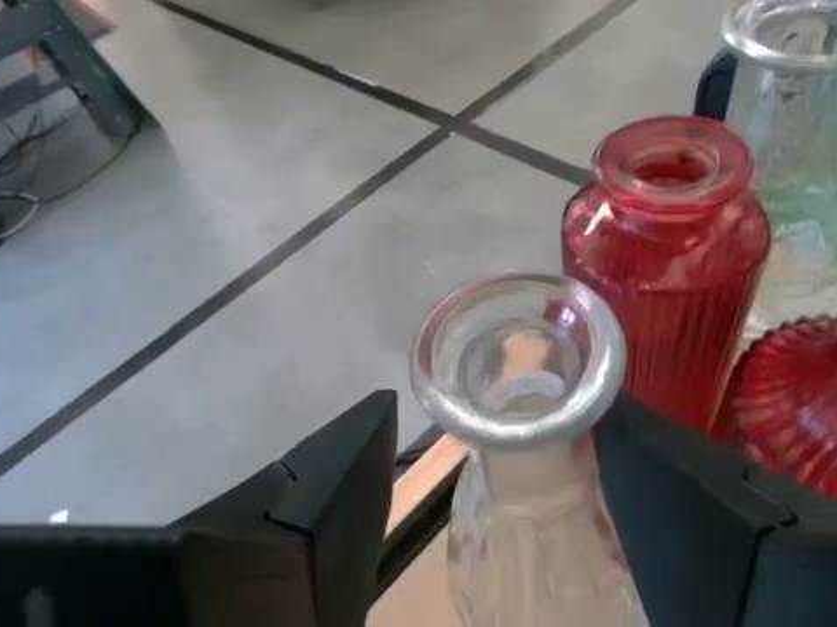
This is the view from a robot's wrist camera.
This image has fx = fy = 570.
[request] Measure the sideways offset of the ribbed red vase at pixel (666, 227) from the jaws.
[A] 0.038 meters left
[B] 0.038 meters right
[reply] [B]
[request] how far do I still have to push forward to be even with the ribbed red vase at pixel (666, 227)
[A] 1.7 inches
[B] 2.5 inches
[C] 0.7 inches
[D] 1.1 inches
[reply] [D]
